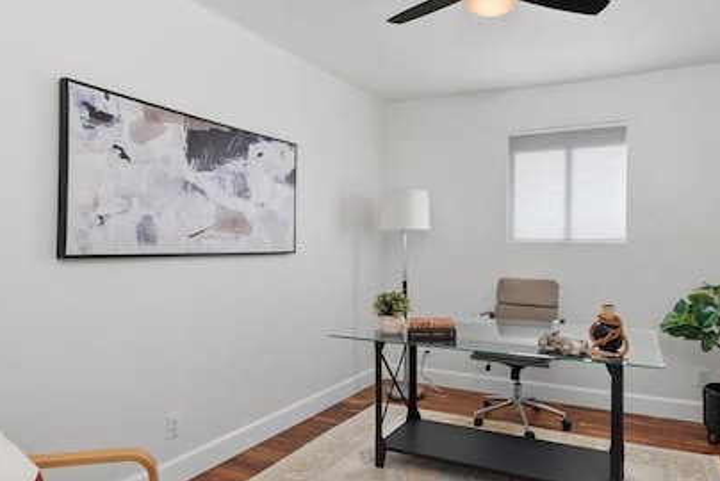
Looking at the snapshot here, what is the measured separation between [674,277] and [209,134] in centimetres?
339

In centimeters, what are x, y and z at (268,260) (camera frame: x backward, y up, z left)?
(-342, -14, 59)

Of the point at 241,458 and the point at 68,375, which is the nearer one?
the point at 68,375

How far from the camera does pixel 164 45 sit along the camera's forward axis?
108 inches

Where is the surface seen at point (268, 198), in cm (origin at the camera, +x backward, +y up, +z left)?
(-338, 28, 59)

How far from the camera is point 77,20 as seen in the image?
93.5 inches

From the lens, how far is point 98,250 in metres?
2.44

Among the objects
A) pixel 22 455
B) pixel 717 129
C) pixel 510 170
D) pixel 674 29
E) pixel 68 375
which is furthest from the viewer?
pixel 510 170

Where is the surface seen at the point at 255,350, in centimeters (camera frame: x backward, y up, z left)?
(-332, -71, 65)

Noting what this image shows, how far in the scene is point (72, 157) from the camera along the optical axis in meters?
2.34

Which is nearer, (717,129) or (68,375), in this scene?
(68,375)

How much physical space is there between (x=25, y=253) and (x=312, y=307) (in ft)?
6.43

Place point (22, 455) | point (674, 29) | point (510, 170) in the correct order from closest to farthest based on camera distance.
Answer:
point (22, 455) → point (674, 29) → point (510, 170)

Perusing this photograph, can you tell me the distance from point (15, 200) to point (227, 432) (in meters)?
1.72

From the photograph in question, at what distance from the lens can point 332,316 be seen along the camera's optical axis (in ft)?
13.3

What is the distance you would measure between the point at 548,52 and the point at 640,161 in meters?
1.16

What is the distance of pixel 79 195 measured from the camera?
2367 millimetres

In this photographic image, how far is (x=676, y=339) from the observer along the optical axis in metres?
3.45

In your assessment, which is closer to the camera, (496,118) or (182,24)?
(182,24)

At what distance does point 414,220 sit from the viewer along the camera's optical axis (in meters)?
4.02

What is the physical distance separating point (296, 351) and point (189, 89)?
74.4 inches

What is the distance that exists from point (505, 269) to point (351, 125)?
1821 mm

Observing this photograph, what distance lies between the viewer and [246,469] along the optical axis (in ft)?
9.72
